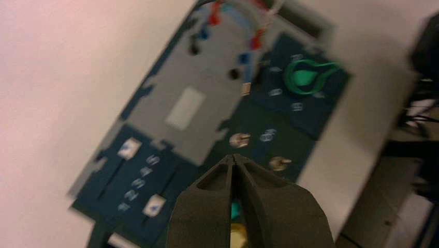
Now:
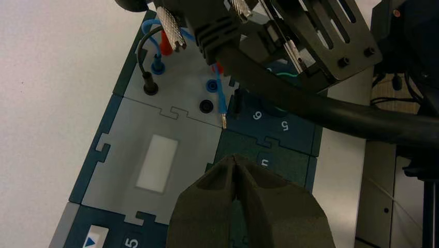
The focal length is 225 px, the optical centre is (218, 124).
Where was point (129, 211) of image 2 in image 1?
[158, 136]
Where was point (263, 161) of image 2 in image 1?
[268, 131]
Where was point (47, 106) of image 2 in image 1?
[116, 49]
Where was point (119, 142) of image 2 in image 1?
[161, 85]
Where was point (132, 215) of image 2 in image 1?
[159, 140]
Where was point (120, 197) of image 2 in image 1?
[153, 124]
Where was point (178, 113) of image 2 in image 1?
[210, 74]
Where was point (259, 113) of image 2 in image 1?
[280, 91]
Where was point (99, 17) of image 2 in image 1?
out of view
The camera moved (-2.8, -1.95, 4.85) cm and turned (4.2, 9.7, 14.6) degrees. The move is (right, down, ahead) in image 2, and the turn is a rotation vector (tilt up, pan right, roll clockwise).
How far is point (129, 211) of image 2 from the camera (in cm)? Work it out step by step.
In image 1: (158, 136)
Lens distortion: small
Without the rotation = (158, 136) rotated by (-4.2, -9.7, -14.6) degrees = (122, 175)
Shift in y = 175 - 211 = -36 px
Pixels from centre = 175 - 124 = 51 px
Depth = (focal length * move down - pixels from centre * move ahead) / shift = (225 * (-1.95) - 51 * 4.85) / (-36) = (-438.75 - 247.35) / (-36) = -686.1 / (-36) = 19.1 cm
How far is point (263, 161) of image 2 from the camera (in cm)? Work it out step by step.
In image 1: (268, 131)
Lens distortion: small
Without the rotation = (268, 131) rotated by (-4.2, -9.7, -14.6) degrees = (232, 139)
Shift in x = 232 - 263 = -31 px
Pixels from centre = 232 - 218 = 14 px
Depth = (focal length * move right - pixels from centre * move ahead) / shift = (225 * (-2.8) - 14 * 4.85) / (-31) = (-630 - 67.9) / (-31) = -697.9 / (-31) = 22.5 cm
